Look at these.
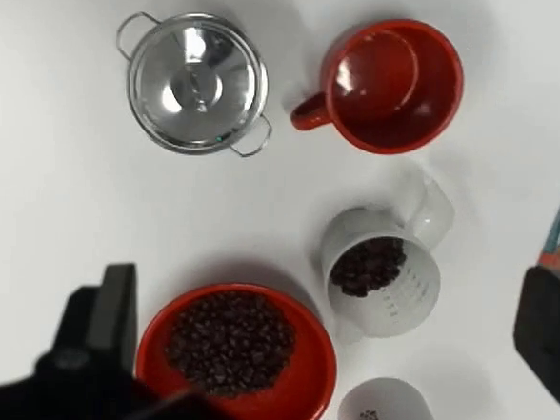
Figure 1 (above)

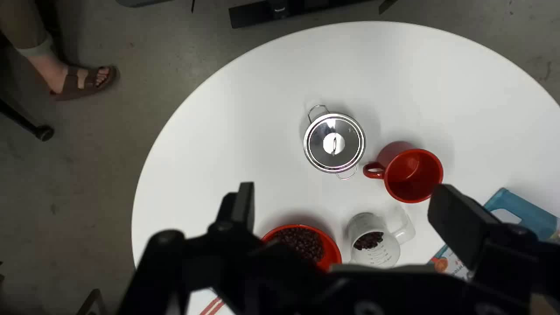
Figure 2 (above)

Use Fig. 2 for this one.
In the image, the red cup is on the right.
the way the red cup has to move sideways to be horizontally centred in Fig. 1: left.
